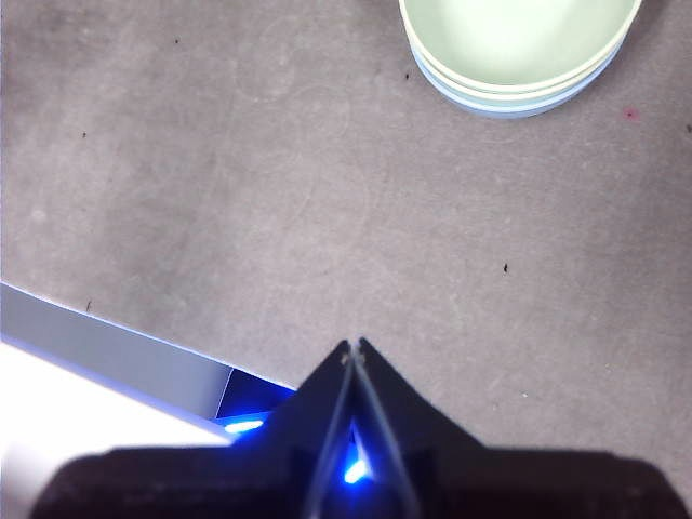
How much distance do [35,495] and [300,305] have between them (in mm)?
311

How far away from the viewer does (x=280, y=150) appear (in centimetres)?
39.9

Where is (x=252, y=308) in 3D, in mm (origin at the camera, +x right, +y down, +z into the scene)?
(-82, 41, 390)

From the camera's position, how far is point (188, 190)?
41.8 centimetres

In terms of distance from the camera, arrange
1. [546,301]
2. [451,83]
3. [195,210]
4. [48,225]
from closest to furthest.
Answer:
[451,83] → [546,301] → [195,210] → [48,225]

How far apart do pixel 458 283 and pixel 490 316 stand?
31 millimetres

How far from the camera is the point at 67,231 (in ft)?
1.46

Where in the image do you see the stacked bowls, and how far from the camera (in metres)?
(519, 55), 0.357 metres

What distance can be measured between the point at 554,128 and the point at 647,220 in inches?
3.47

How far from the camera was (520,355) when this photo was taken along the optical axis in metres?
0.33

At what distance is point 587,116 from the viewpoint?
34.3 centimetres

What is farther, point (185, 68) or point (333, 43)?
point (185, 68)

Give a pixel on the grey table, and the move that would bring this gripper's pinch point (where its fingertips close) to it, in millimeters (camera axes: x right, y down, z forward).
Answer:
[271,195], offset (-67, -77, 263)

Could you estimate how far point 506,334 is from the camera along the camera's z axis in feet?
1.11

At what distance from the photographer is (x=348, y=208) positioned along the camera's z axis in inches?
14.94

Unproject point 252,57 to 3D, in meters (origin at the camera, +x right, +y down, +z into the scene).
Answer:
(-0.087, -0.171, 0.417)

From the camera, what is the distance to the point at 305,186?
1.282 feet

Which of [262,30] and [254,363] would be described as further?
[262,30]

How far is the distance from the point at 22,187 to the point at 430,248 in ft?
1.29
